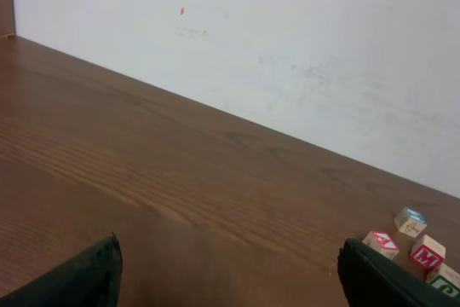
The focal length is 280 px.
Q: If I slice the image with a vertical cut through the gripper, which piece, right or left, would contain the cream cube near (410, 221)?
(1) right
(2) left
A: 1
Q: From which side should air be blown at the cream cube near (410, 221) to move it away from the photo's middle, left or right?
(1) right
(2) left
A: 2
